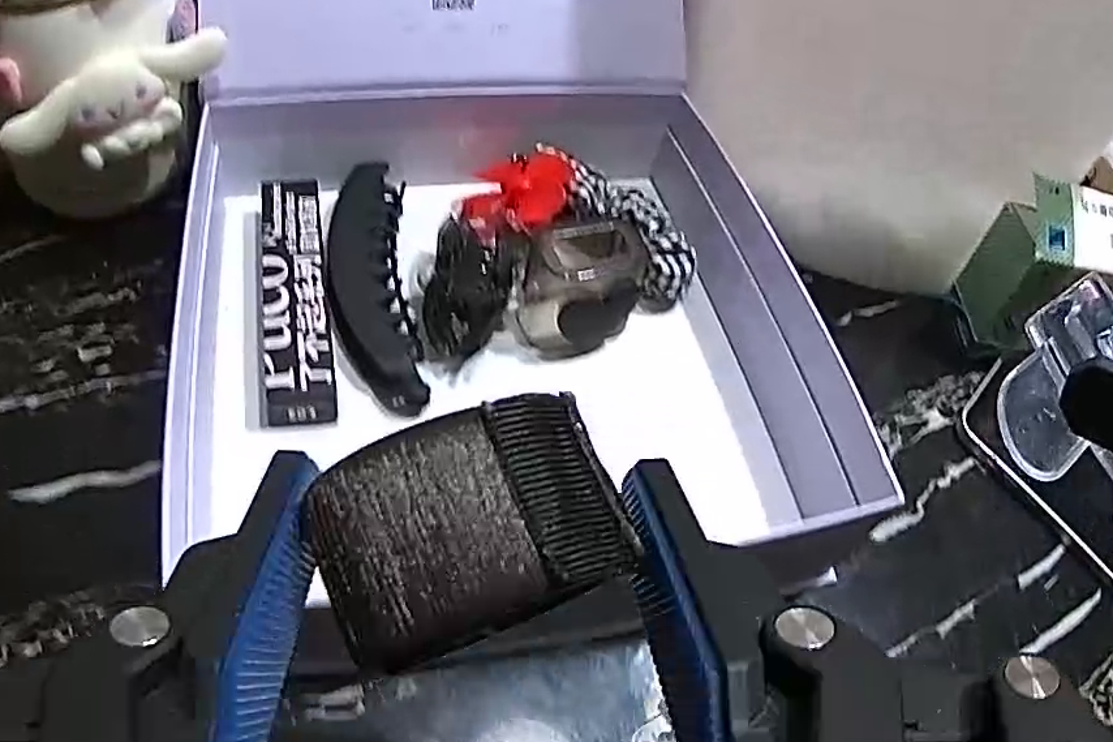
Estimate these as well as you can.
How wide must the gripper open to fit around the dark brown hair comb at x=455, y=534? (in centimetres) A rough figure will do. 4
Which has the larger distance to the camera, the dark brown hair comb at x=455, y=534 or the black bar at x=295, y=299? black bar
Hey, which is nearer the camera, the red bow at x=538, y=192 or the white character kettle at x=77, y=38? white character kettle
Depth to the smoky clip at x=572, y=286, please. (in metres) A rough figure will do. 0.29
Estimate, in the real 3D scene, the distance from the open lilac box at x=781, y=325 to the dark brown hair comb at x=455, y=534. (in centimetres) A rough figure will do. 24
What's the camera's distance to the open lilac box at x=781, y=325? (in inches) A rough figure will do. 12
